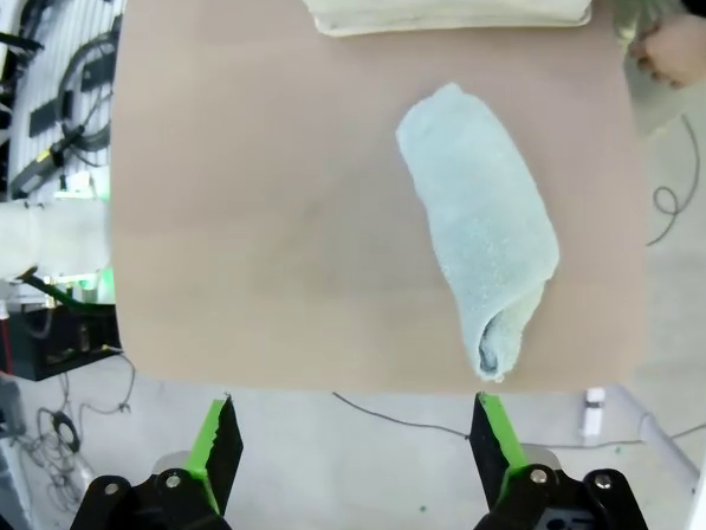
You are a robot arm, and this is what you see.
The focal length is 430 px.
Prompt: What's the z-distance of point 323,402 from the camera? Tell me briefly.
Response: 1.41 metres from the camera.

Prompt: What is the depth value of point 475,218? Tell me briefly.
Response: Depth: 0.24 metres.

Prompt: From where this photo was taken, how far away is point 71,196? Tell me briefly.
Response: About 0.60 metres from the camera.

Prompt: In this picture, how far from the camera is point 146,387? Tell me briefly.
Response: 1.59 metres.

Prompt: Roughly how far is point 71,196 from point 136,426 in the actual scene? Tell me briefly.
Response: Just about 1.40 metres.

